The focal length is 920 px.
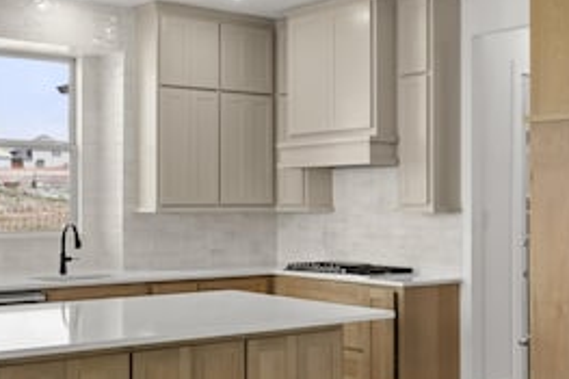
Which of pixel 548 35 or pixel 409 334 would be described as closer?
pixel 548 35

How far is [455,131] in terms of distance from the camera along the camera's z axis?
6316mm

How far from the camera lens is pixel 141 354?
141 inches

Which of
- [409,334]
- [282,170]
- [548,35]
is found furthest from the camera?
[282,170]

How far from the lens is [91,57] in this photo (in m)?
6.70

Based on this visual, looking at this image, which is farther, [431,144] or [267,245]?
[267,245]

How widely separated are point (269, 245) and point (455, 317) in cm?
180

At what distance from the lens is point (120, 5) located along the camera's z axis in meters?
6.55

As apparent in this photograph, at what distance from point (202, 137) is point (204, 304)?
2.67 metres

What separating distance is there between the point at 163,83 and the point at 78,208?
111 centimetres

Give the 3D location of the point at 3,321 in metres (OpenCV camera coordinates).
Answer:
(-1.12, 0.53, 3.56)

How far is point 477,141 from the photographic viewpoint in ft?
20.6

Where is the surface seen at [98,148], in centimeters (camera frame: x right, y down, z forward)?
(-138, -31, 671)

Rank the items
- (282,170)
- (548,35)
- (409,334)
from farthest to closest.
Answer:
(282,170) > (409,334) > (548,35)

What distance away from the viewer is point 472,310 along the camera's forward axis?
245 inches

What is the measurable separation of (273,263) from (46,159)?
6.88ft

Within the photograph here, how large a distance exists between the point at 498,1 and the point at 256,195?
221 cm

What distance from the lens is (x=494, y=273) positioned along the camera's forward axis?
639 centimetres

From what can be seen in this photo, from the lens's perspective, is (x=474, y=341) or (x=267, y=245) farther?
(x=267, y=245)

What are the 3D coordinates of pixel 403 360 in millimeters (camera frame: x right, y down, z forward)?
(715, 1057, 5917)

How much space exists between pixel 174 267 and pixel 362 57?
2049 mm

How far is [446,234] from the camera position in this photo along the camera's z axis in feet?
20.9

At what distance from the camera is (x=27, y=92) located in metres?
6.36
